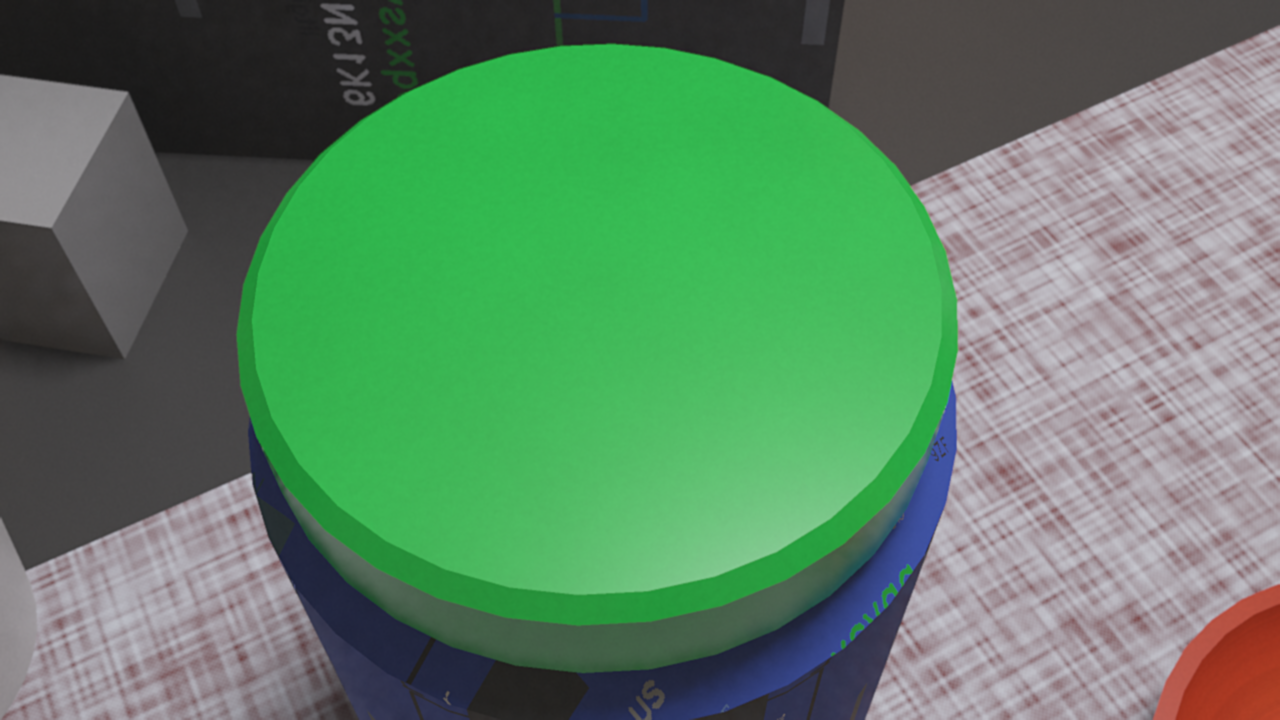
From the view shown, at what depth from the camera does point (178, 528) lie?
0.829 ft

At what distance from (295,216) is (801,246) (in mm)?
54

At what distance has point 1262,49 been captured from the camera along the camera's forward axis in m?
0.324

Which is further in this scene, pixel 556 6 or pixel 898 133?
pixel 898 133

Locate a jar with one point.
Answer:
(602, 395)

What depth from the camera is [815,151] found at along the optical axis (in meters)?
0.149

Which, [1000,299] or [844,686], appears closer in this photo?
[844,686]

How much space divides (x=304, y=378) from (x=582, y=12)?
0.500 feet

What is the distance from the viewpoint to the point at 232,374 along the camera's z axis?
0.274 metres

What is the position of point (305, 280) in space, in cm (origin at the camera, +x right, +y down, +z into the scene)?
(-3.4, -0.8, 13.9)

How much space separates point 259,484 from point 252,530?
0.365ft

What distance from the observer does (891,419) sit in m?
0.129

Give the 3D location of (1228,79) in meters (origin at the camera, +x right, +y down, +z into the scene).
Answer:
(0.138, -0.066, 0.319)

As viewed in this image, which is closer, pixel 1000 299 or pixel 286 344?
pixel 286 344

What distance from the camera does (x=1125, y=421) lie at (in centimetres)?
26.5

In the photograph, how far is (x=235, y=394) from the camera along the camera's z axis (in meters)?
0.271

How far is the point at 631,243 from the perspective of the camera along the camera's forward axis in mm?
141

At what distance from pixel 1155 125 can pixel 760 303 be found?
0.685 feet
